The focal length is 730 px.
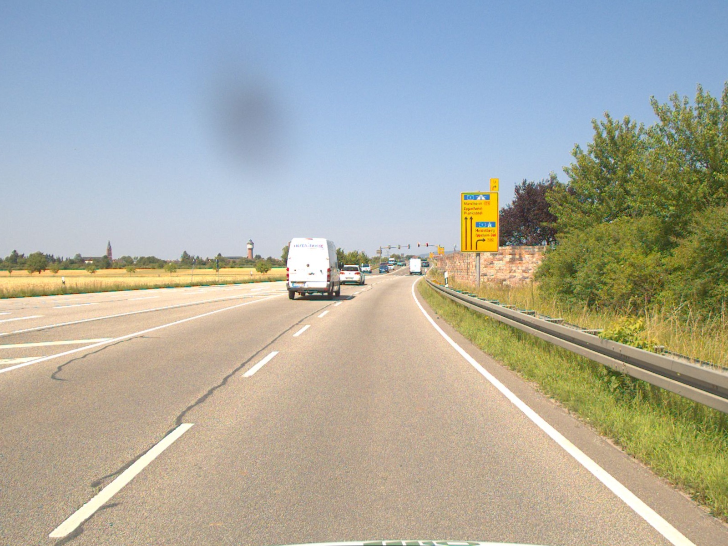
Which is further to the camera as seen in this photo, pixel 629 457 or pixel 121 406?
pixel 121 406

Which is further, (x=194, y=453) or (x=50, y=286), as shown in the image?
(x=50, y=286)

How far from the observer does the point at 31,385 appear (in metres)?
9.37

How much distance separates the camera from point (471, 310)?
68.2 feet

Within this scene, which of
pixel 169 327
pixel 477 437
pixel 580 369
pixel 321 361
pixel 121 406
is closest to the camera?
pixel 477 437

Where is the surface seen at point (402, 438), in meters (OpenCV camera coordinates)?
(0.36, 1.44, 6.70)

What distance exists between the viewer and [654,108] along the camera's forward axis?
20.8m

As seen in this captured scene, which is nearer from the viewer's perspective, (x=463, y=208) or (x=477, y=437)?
(x=477, y=437)

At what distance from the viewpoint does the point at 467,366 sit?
37.8 feet

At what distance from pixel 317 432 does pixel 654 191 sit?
675 inches

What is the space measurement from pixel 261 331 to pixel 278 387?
805cm

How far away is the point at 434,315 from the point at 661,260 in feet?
23.2

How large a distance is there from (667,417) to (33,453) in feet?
18.1

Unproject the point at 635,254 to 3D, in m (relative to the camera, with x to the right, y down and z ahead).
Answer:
(7.25, -0.47, 19.43)

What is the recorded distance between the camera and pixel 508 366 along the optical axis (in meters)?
11.6

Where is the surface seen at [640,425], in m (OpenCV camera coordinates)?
(2.52, 1.32, 6.63)

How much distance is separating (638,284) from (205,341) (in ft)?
39.7

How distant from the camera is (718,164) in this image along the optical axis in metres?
19.4

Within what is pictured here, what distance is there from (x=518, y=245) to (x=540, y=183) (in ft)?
16.2

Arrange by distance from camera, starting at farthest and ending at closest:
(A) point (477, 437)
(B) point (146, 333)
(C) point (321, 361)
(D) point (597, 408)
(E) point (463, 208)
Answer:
1. (E) point (463, 208)
2. (B) point (146, 333)
3. (C) point (321, 361)
4. (D) point (597, 408)
5. (A) point (477, 437)

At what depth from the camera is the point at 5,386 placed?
9.32 m

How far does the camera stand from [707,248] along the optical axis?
1415 centimetres

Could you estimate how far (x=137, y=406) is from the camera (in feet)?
26.2
